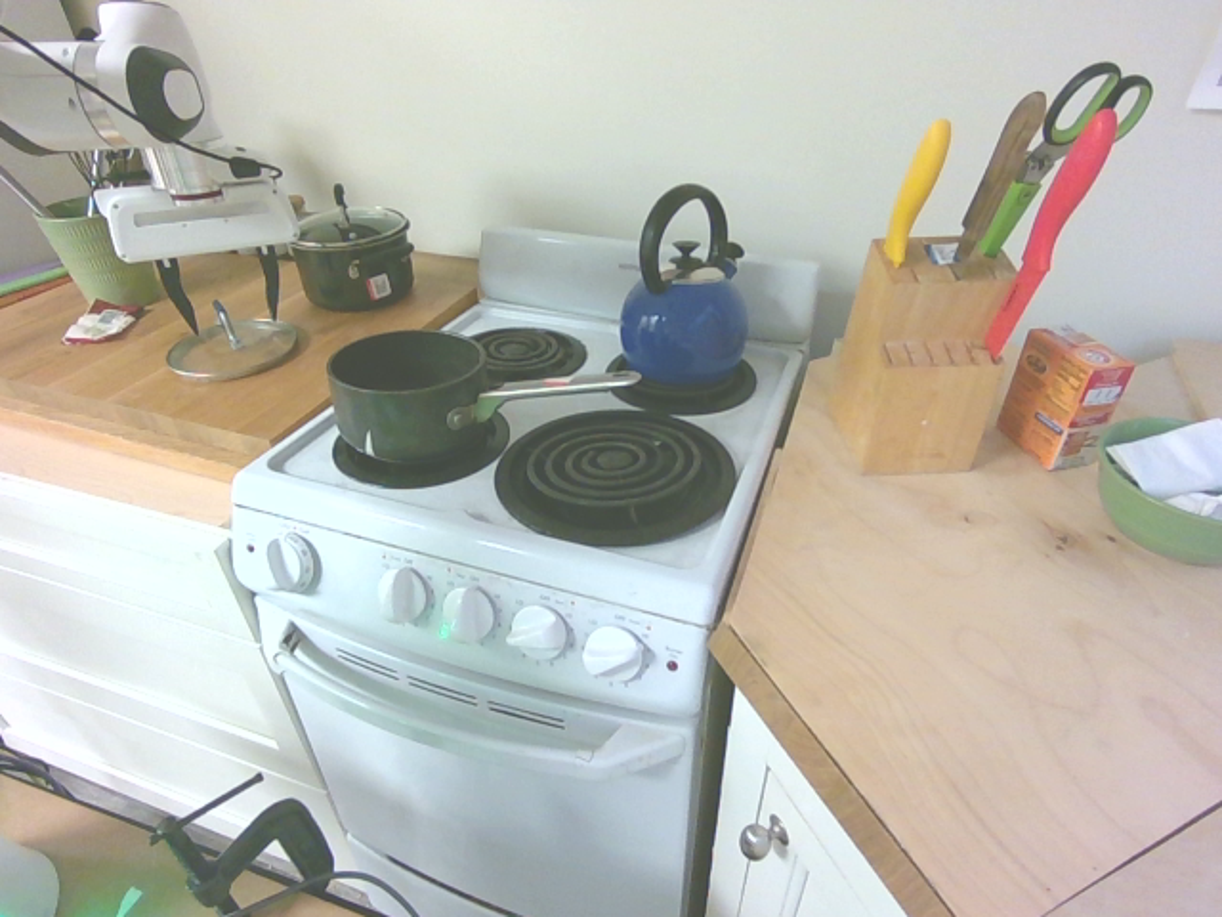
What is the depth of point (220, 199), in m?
0.854
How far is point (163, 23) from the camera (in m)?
0.745
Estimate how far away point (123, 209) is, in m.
0.822
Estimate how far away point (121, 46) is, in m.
0.687
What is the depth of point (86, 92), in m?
0.682
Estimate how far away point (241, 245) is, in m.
0.884
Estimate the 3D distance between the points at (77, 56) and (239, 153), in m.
0.180
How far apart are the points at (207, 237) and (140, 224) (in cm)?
6.7
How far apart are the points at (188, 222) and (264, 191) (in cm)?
9.2
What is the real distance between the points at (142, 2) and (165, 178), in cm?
16.5
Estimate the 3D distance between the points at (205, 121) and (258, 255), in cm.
15.3
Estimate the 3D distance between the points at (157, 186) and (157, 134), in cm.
11.6
